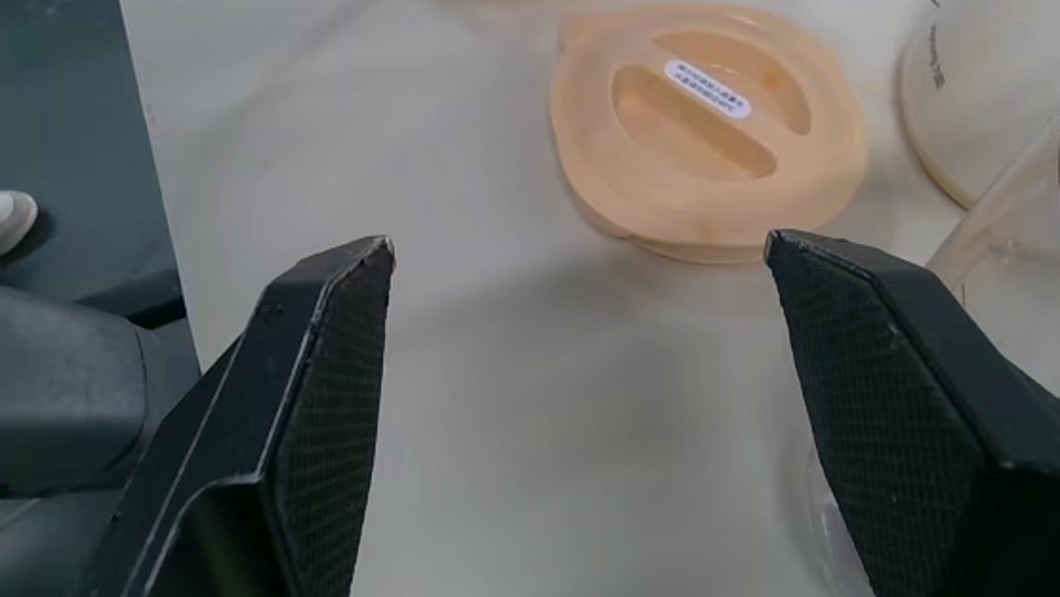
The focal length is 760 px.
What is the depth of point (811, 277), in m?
0.09
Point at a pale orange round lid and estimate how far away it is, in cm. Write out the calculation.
Position in the image: (708, 121)
Endpoints: (553, 133), (862, 133)
Apparent span = 862 - 553 = 309 px
Physical span ~ 12.2 cm
Distance from the camera = focal length * physical span / apparent span = 760 * 12.2 / 309 = 30.0 cm
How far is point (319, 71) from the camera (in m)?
0.33
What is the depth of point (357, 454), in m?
0.08
